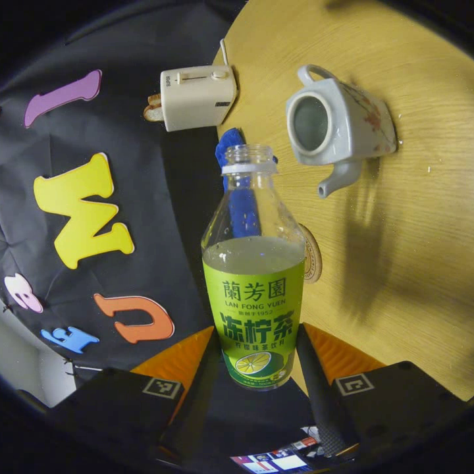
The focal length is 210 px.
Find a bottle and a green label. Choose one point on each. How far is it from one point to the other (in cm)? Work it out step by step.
Bottle: at (253, 239), depth ≈ 9.4 cm
Green label: at (257, 300), depth ≈ 9.4 cm
Offset across the image ≈ 3.2 cm
Depth offset = 9.4 - 9.4 = 0.0 cm
Distance = √(offset across the image² + depth offset²) = √(3.2² + 0.0²) = 3.2 cm
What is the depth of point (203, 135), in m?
0.511
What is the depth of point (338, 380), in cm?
6.3
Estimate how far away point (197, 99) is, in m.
0.291
